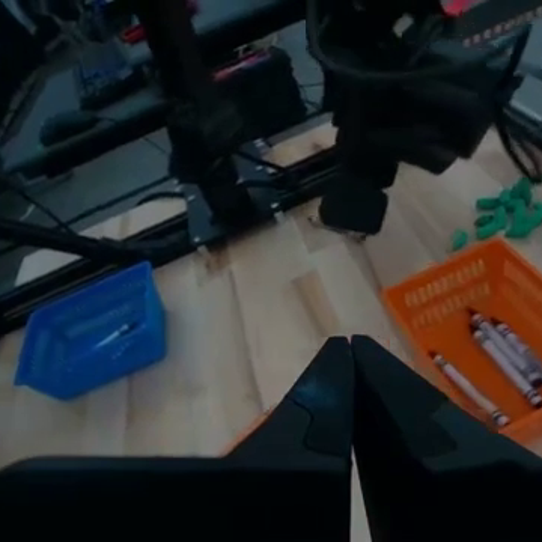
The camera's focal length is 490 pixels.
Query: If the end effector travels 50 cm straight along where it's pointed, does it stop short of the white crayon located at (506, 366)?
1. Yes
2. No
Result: 2. No
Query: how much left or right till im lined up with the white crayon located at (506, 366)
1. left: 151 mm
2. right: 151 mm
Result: 2. right: 151 mm
